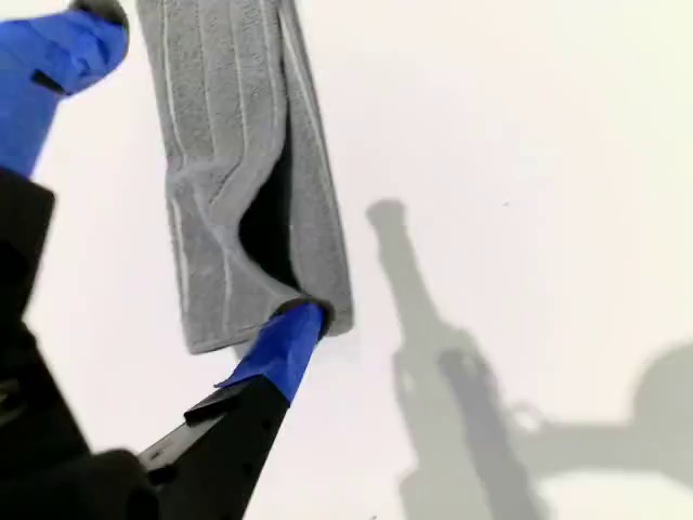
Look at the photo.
Along the camera's viewing axis, the spot at [408, 166] is 0.210 m out.
Between the spot at [357, 431] and the spot at [142, 340], the more distant from the lens is the spot at [142, 340].
The spot at [587, 449] has a depth from the camera of 0.180 m.
The spot at [340, 221] appears at a camera distance of 0.222 m.
